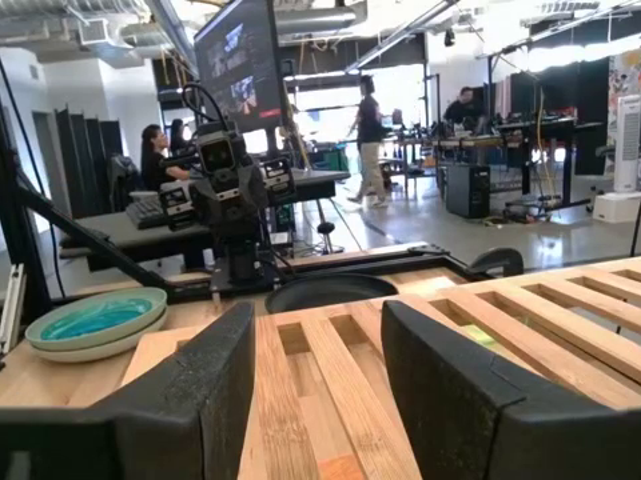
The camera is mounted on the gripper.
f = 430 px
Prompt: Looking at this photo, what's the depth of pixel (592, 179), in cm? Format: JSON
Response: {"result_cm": 491.1}

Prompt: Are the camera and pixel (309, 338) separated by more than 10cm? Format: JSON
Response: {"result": true}

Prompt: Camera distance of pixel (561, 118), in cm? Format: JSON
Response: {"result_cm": 477.0}

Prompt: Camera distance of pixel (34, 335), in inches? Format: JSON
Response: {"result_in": 22.7}

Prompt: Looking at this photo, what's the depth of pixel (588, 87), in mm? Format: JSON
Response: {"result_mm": 4855}

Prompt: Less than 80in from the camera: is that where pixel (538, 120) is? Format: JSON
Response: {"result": false}

